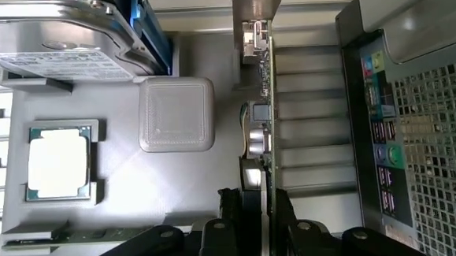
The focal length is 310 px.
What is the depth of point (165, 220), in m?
0.240
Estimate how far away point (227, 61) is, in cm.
26.5
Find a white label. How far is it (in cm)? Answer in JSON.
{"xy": [85, 65], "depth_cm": 18.9}
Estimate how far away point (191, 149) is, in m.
0.116
